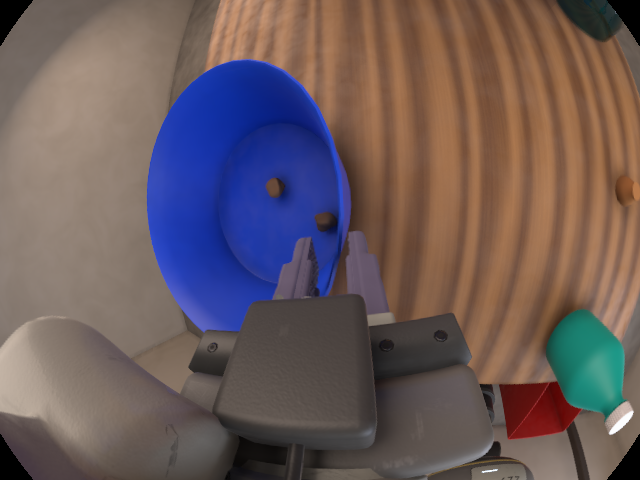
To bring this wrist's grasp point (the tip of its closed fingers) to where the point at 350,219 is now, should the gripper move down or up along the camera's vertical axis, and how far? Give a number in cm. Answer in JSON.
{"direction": "up", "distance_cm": 3.5}

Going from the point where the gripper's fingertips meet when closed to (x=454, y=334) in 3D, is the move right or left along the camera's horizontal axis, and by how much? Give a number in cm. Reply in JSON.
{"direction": "right", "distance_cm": 3.3}

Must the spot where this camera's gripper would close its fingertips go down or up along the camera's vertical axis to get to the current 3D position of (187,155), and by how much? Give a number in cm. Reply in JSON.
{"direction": "up", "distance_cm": 14.6}

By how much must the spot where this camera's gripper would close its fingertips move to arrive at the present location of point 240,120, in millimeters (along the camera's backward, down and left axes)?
(-136, -189, 129)

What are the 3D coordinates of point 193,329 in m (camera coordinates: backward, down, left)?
(-2.246, 1.066, 1.506)

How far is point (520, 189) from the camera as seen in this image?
0.186 m

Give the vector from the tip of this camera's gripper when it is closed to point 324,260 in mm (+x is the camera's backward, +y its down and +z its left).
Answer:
(-153, 21, 3)

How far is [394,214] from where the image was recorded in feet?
0.871

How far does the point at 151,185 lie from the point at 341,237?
332 millimetres

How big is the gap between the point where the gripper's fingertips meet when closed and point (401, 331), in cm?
9.7

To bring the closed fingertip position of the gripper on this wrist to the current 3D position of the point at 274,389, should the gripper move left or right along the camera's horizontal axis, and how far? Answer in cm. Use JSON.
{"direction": "left", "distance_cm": 1.7}

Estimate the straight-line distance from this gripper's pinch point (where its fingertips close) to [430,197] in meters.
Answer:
0.159

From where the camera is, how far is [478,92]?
0.184 m

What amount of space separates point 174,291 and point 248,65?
326 mm

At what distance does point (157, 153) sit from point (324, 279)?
1.033 feet

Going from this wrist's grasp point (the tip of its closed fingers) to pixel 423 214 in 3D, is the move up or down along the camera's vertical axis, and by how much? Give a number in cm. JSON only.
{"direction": "up", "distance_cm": 3.8}

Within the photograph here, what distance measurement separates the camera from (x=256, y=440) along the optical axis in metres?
0.035

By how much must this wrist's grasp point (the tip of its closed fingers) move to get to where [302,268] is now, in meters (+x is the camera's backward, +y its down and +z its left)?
(0.035, 0.008, 0.019)

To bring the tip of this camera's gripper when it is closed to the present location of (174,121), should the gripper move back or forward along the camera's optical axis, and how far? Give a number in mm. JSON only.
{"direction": "forward", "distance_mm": 90}

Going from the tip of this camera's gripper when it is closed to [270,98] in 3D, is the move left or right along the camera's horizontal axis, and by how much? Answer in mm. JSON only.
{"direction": "left", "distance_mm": 69}
